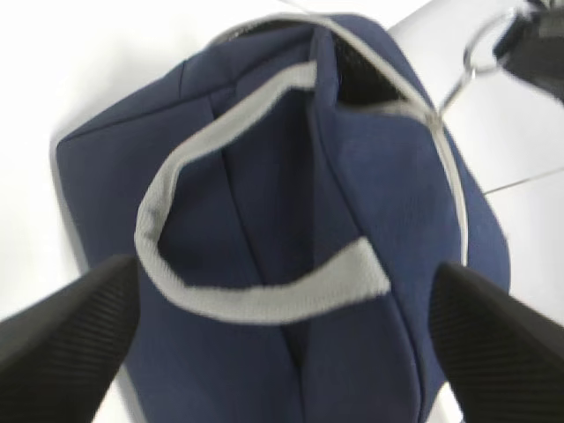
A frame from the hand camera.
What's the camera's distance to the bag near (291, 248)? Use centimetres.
21.1 centimetres

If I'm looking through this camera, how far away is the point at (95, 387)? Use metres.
0.097 metres

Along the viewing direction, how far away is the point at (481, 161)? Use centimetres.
77.3 centimetres

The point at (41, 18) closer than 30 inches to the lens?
Yes

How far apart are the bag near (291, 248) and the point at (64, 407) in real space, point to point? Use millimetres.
137 millimetres

